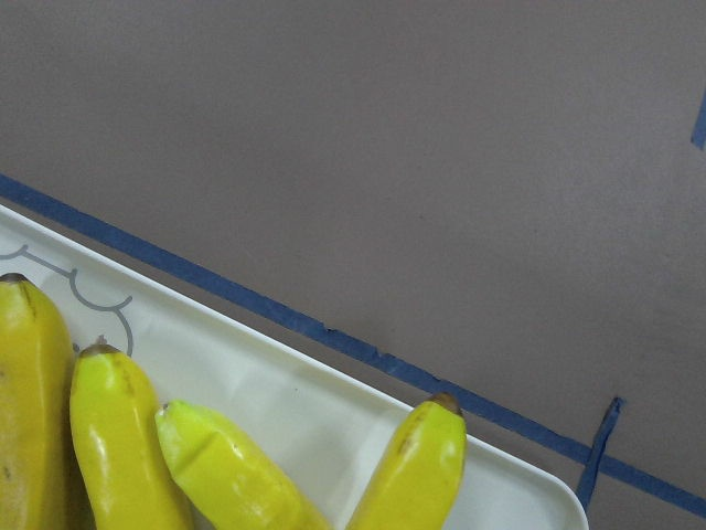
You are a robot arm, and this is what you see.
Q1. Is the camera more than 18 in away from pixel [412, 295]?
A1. no

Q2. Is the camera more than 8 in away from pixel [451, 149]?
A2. yes

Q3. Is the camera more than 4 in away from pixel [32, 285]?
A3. yes

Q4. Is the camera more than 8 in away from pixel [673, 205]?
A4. yes

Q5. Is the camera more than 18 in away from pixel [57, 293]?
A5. no

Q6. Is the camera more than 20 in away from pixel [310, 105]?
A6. no

